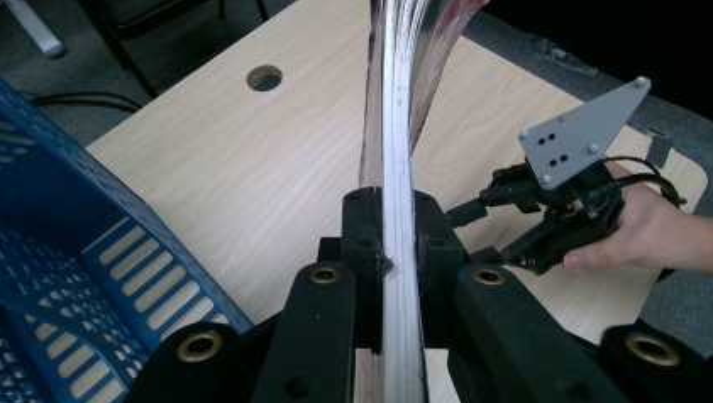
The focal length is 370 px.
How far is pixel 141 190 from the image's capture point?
17.03 inches

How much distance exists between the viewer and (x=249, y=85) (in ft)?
1.68

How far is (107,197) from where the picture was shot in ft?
0.79

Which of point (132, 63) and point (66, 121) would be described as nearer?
point (132, 63)

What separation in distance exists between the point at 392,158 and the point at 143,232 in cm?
40.3

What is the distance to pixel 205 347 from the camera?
0.06 m

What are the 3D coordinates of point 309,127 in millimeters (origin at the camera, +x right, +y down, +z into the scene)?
(-61, -94, 471)

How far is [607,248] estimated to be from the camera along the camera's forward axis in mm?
273

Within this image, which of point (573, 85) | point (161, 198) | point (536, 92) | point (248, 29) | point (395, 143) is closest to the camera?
point (395, 143)

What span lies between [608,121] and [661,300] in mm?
1101

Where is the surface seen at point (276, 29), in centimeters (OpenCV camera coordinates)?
(-12.1, -26.1, 55.5)

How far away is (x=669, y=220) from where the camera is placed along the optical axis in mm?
276

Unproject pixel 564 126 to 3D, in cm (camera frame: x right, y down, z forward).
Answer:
(14.4, -5.2, 25.3)

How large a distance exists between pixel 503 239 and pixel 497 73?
248 millimetres

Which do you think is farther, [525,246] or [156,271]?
[156,271]

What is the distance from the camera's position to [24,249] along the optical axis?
11.69 inches

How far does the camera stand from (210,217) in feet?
1.36

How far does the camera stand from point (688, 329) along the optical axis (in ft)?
3.24

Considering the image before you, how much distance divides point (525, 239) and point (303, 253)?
0.22m

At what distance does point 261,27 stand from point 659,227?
0.55 meters

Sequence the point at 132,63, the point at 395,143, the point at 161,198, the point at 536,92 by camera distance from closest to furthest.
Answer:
1. the point at 395,143
2. the point at 161,198
3. the point at 536,92
4. the point at 132,63

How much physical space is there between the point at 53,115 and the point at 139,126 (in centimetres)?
118.5
